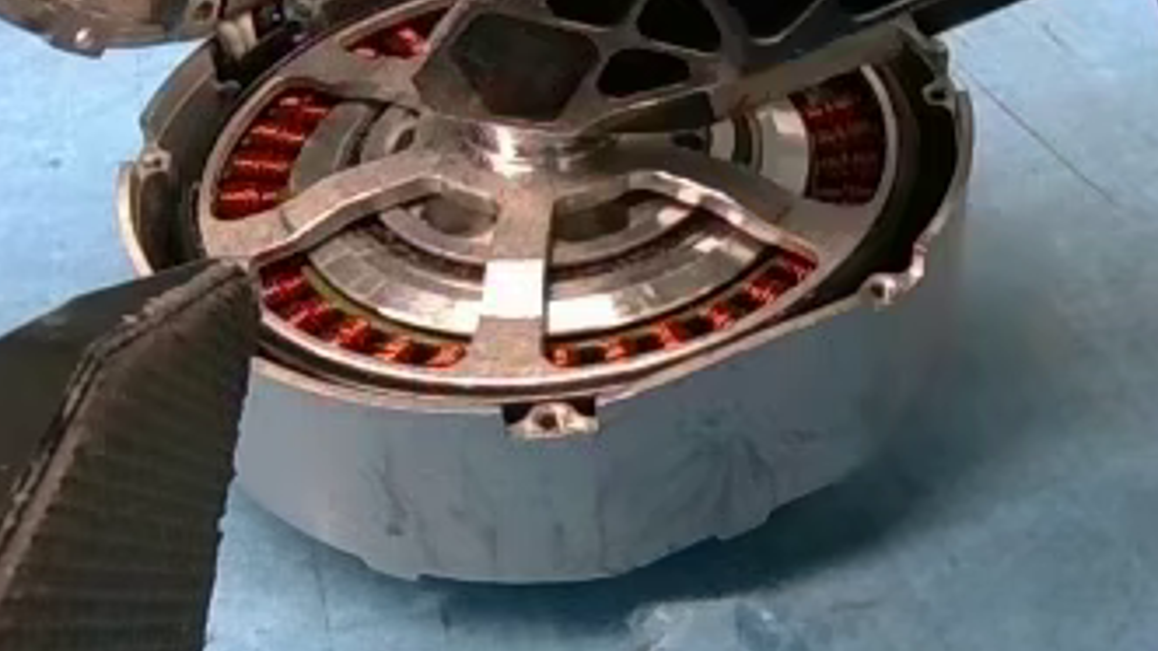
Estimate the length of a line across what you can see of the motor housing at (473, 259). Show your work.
Actual size ≈ 9.4 cm
Edge pixels: (122, 222), (946, 310)
Apparent size = √((946 − 122)² + (310 − 222)²) = 829 px
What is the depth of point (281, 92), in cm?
17.7
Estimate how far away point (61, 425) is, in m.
0.073
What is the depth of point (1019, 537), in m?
0.157
